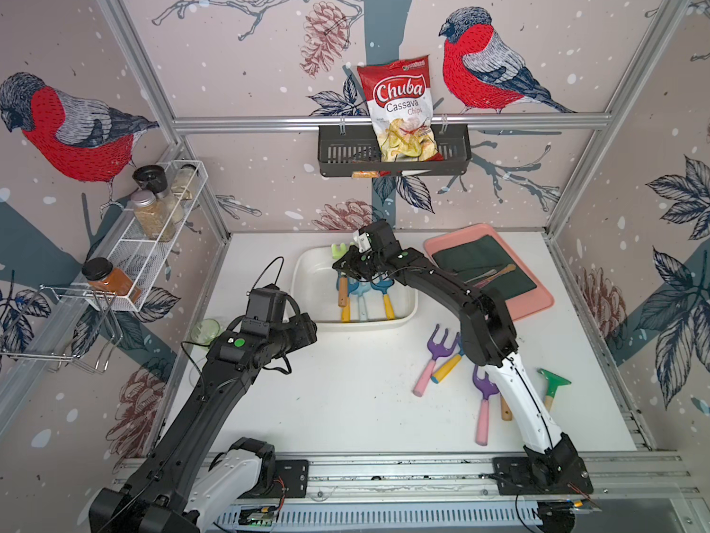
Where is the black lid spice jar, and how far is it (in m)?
(154, 178), 0.744 m
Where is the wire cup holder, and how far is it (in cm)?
(61, 329), 58.8 cm
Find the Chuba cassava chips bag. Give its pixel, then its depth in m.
(399, 91), 0.827 m
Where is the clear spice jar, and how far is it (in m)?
(185, 181), 0.865 m
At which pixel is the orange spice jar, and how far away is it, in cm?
(102, 275), 60.1 cm
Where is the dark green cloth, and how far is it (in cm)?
(466, 261), 116.5 cm
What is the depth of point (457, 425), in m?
0.82
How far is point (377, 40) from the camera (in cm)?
83.5
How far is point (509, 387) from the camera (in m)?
0.65
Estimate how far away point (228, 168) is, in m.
1.09
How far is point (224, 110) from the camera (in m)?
0.95
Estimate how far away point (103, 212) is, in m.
0.74
